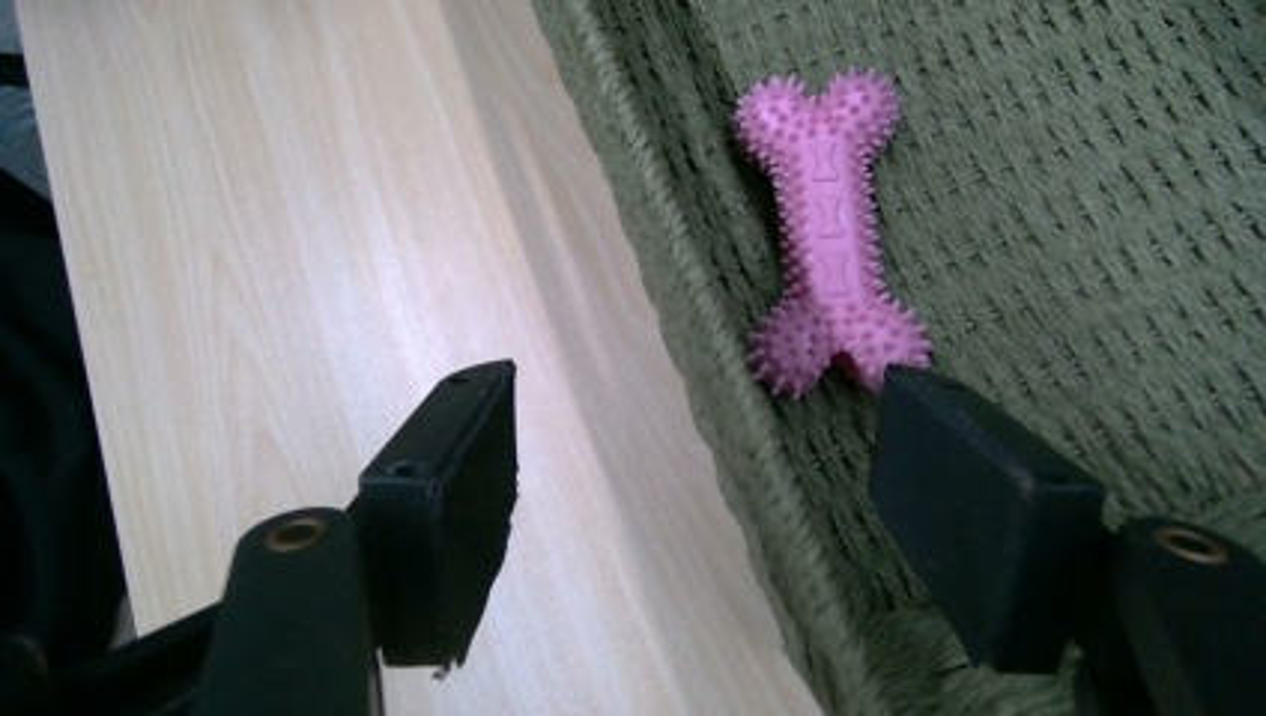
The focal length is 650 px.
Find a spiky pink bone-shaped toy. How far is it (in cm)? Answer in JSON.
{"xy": [828, 225], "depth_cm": 21.8}
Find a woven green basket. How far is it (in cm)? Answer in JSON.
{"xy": [1073, 180], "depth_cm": 24.0}
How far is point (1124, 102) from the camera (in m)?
0.245
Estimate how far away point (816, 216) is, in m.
0.220
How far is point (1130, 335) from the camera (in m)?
0.226
